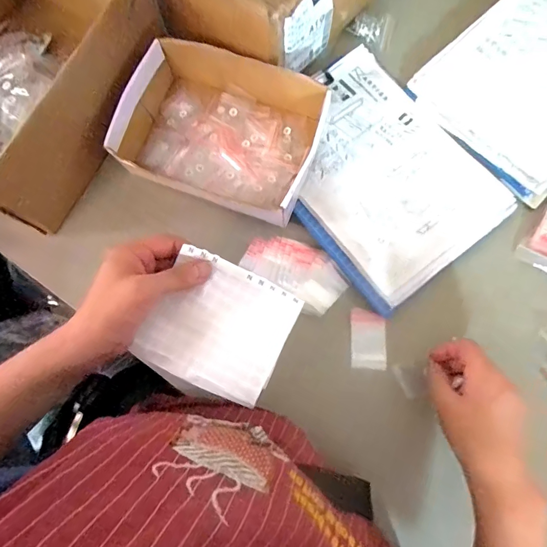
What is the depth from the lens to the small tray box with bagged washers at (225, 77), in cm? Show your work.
Edges: (123, 91), (312, 161)
Physical span across the view ≈ 24.3 cm
Apparent span = √((312 - 123)² + (161 - 91)²) = 202 px
Focal length ≈ 390 px
Depth = focal length · physical span / apparent span = 390 · 24.3 / 202 = 46.9 cm
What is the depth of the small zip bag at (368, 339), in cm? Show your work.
Edges: (367, 310), (368, 369)
Physical span across the view ≈ 6.9 cm
Apparent span = √((368 - 367)² + (369 - 310)²) = 59 px
Depth = focal length · physical span / apparent span = 390 · 6.9 / 59 = 45.6 cm
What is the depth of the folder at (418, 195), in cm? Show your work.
Edges: (314, 76), (479, 241)
Physical span across the view ≈ 29.3 cm
Apparent span = √((479 - 314)² + (241 - 76)²) = 233 px
Depth = focal length · physical span / apparent span = 390 · 29.3 / 233 = 49.0 cm
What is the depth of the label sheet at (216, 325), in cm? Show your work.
Edges: (150, 312), (272, 373)
Physical span across the view ≈ 12.2 cm
Apparent span = √((272 - 150)² + (373 - 312)²) = 136 px
Depth = focal length · physical span / apparent span = 390 · 12.2 / 136 = 35.0 cm
